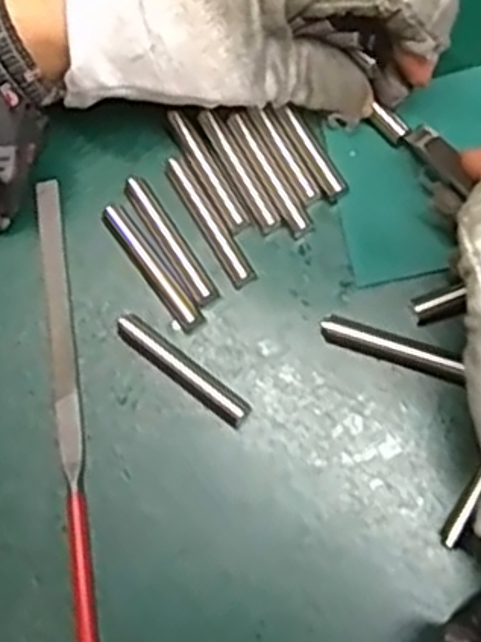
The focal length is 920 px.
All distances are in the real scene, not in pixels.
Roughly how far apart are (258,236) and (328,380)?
52mm

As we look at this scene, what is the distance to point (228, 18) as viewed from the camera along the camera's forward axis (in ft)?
0.848

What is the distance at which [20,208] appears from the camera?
0.305 metres

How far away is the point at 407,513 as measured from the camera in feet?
0.915

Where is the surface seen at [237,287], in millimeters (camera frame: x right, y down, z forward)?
(-1, -11, 298)

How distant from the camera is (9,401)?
29.8 centimetres

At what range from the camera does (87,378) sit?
11.67 inches

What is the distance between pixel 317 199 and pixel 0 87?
0.345 feet

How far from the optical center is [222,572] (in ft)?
0.929

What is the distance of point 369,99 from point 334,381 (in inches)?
3.60

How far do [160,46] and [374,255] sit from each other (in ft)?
0.312

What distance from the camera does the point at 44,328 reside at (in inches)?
11.84

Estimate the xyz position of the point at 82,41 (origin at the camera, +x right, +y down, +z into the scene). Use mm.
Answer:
(-46, -81, 261)

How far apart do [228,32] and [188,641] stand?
0.568 feet

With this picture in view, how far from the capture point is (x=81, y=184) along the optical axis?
1.021 feet

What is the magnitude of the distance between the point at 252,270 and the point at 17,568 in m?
0.108

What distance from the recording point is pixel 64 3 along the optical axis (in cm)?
26.2

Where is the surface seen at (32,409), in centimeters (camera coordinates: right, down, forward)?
(-6.2, 2.5, 29.6)
